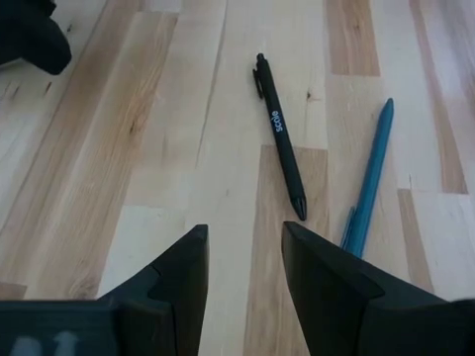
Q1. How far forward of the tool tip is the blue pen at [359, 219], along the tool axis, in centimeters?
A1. 7.9 centimeters

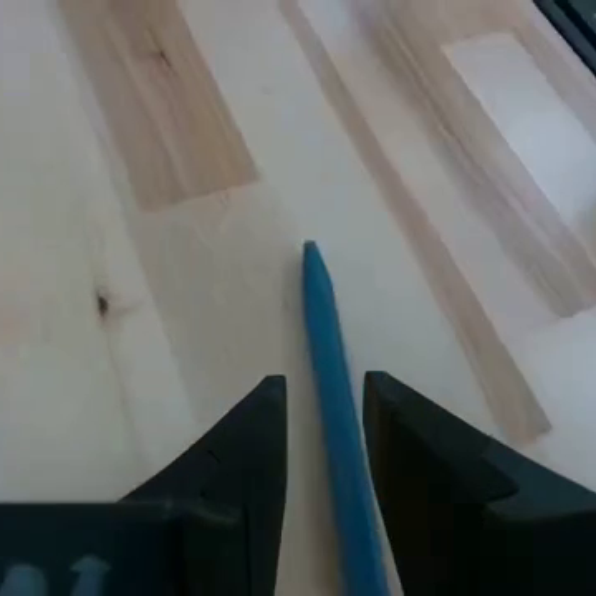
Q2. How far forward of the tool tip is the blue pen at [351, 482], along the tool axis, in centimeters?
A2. 0.9 centimeters

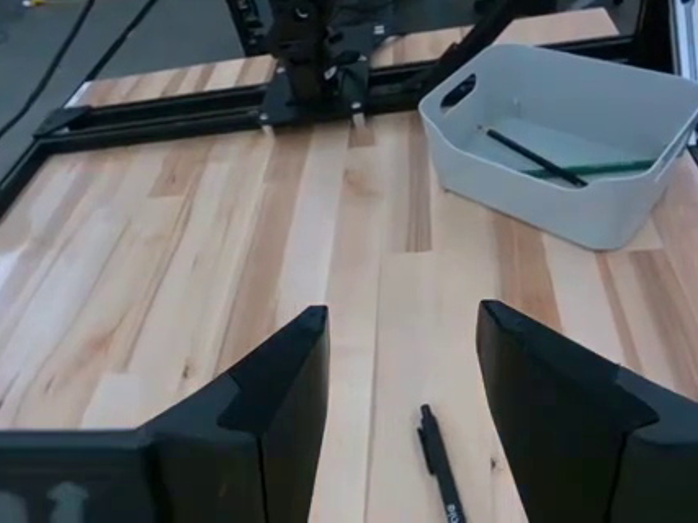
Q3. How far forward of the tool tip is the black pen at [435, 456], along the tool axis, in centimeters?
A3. 16.2 centimeters

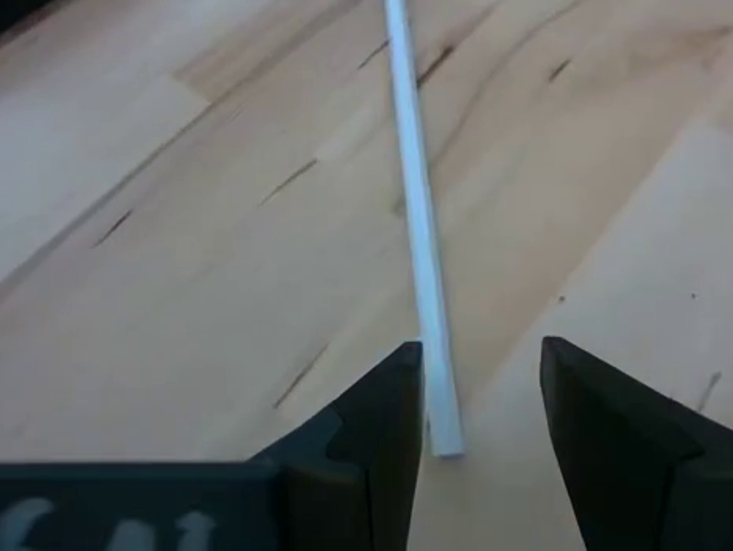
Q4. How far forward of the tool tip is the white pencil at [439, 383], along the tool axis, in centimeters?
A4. 1.8 centimeters

